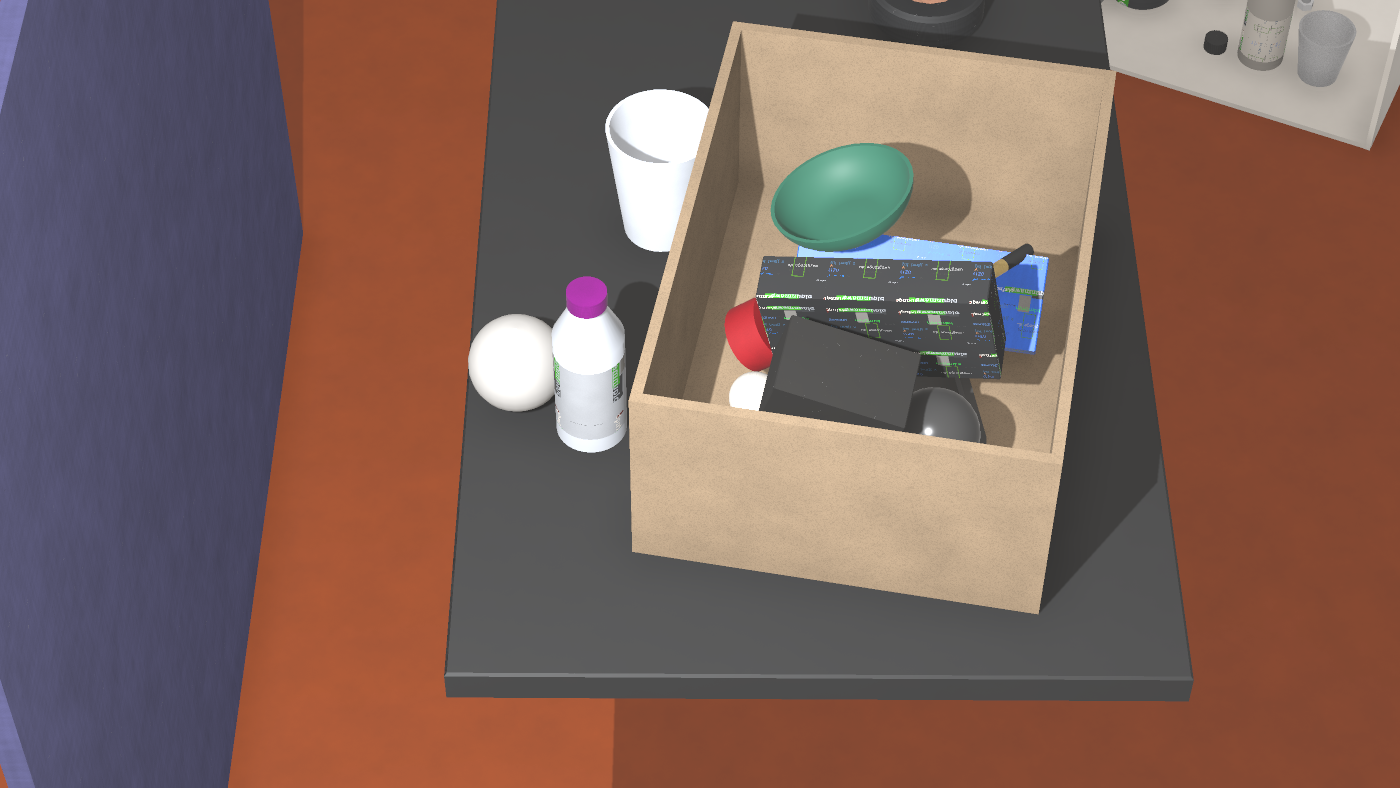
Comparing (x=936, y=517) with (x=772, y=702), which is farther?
(x=772, y=702)

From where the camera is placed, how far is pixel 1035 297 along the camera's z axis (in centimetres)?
209.7

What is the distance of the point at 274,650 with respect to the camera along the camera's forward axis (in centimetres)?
303.2

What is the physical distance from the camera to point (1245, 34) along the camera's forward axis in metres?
3.62

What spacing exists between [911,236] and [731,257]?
0.486 ft

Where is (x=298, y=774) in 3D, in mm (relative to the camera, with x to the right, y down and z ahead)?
(-423, 401, 2927)

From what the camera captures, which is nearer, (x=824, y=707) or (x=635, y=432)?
(x=635, y=432)

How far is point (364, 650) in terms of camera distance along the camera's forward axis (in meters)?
3.03

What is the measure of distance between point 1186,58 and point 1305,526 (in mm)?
778

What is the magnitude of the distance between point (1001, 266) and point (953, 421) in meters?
0.15

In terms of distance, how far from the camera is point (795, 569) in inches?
79.70

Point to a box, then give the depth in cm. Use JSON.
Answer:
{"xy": [839, 377], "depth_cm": 196.3}

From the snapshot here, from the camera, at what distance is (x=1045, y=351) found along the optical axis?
217.3cm

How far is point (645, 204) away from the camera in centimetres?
219.9

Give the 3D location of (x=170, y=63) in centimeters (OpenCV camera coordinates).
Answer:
(-49.1, -30.7, 258.0)

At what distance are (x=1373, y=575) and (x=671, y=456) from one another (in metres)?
1.40

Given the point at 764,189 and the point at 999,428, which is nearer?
the point at 999,428

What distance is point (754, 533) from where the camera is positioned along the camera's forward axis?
2.00 meters
